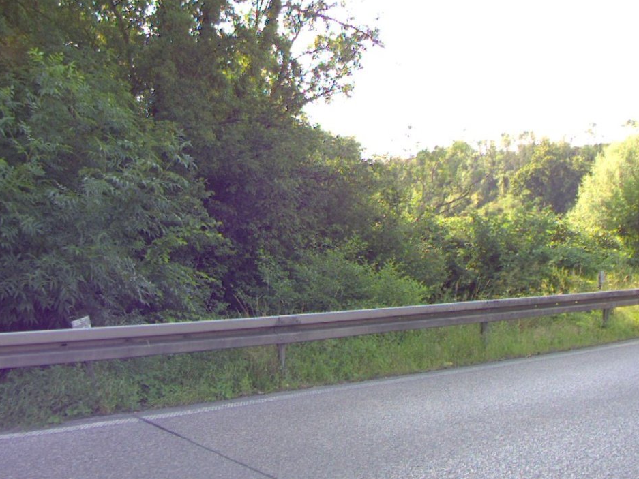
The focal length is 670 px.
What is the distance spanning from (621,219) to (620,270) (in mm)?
3508

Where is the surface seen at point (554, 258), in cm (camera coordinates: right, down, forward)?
(714, 58, 2256)

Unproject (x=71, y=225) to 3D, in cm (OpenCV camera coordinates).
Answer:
(-268, -15, 695)

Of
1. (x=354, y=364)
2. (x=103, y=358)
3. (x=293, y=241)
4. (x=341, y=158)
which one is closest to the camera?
(x=103, y=358)

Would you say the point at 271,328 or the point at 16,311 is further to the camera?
the point at 271,328

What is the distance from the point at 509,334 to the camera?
11072 millimetres

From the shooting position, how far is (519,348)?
10482mm

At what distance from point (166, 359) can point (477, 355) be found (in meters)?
4.65

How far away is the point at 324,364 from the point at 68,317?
309 centimetres

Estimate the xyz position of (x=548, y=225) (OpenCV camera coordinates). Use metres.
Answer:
(9.80, -0.61, 31.77)

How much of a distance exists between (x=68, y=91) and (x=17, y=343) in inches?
160

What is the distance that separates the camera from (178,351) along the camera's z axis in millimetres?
7628

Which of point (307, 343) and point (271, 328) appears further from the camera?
point (307, 343)

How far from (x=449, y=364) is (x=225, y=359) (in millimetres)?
3108

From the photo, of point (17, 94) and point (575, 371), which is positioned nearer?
point (575, 371)

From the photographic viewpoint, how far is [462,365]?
899cm

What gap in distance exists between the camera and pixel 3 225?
6.40m

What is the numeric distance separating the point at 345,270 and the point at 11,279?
9.19 m

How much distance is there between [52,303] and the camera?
662cm

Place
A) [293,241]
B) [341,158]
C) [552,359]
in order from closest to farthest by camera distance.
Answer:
1. [552,359]
2. [293,241]
3. [341,158]

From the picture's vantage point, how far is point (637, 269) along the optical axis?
23.2m

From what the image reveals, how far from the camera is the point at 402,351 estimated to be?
9.01 m

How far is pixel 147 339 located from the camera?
640 cm
